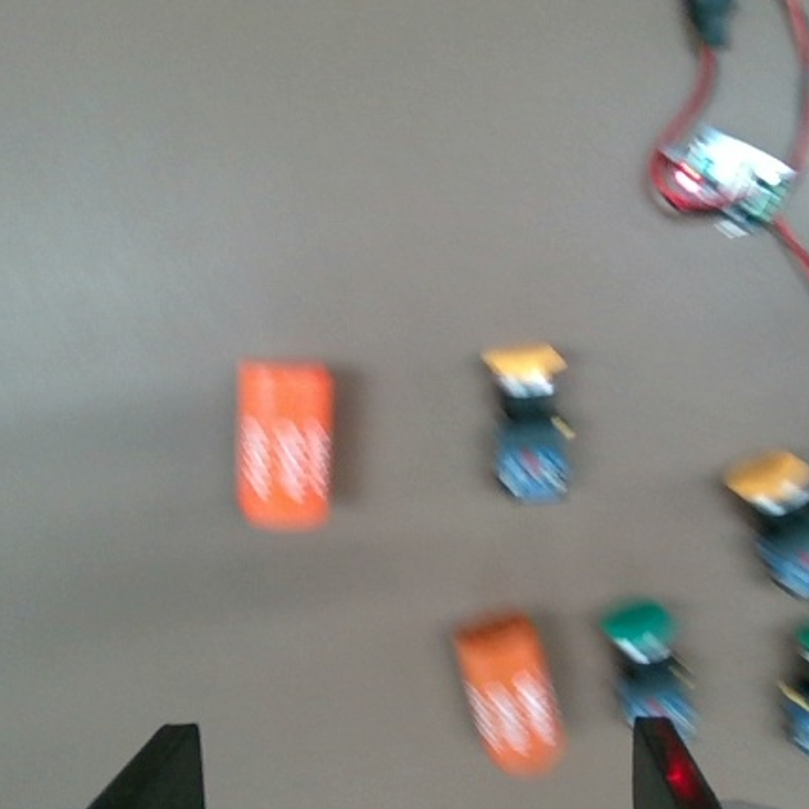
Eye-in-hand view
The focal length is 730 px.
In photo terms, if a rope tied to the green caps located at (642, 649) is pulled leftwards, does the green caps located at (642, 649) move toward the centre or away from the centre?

toward the centre

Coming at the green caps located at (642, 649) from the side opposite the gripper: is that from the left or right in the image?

right

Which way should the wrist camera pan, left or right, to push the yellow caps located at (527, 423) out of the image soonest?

left

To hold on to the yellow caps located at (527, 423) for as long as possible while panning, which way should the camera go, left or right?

right

